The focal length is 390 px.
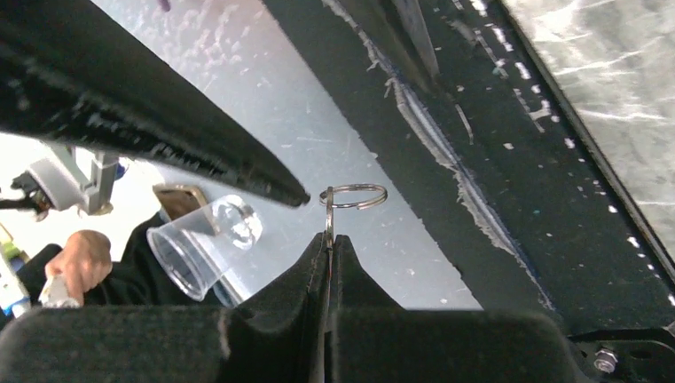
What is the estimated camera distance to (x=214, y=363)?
32mm

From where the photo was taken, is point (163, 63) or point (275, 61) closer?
point (163, 63)

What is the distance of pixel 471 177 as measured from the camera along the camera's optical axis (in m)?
0.232

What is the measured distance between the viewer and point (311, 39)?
0.252 meters

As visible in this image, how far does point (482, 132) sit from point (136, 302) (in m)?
0.948

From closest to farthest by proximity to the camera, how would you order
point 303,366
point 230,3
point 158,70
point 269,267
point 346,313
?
1. point 346,313
2. point 303,366
3. point 158,70
4. point 230,3
5. point 269,267

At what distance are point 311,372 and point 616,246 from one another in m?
0.201

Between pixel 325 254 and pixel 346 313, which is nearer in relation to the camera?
pixel 346 313

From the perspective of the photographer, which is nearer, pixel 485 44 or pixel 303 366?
pixel 303 366

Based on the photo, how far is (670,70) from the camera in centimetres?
14.9

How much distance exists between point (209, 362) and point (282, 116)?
29.5 cm

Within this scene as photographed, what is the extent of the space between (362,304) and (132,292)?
1005 mm

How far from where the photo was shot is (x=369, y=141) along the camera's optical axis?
0.874 feet

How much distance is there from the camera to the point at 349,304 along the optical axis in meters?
0.079

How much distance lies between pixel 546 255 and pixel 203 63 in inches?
12.35

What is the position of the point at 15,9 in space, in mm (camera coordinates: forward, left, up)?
(54, 45, 25)

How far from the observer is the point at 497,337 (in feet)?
0.102

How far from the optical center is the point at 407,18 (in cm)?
7.9

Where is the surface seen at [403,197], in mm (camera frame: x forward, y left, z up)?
(272, -47, -4)

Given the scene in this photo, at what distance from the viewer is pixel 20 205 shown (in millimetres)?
719

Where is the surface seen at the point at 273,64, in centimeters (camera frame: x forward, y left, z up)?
(29.0, 4.8, 9.5)

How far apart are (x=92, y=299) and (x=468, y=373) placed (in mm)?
1080

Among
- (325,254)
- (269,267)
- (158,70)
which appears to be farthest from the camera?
(269,267)
